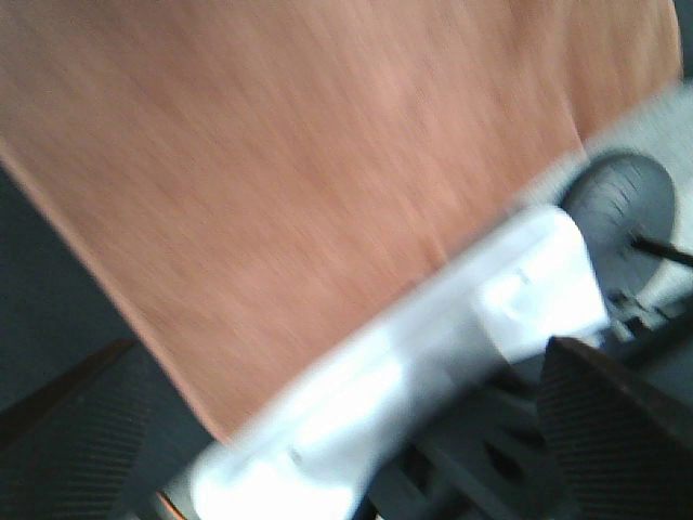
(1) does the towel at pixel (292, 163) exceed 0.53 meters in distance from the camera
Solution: No.
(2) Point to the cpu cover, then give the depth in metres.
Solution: I can't tell, because I don't see any cpu cover.
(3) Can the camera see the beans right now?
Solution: No.
